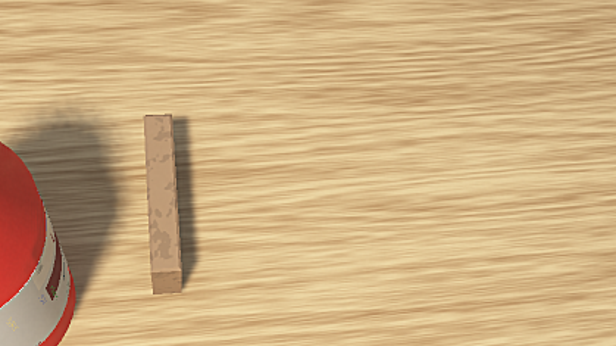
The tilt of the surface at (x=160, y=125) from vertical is 90°.
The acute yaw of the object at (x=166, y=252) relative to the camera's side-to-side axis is 83°.
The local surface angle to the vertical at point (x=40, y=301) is 0°.
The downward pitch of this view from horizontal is 64°.
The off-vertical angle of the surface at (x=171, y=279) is 0°.
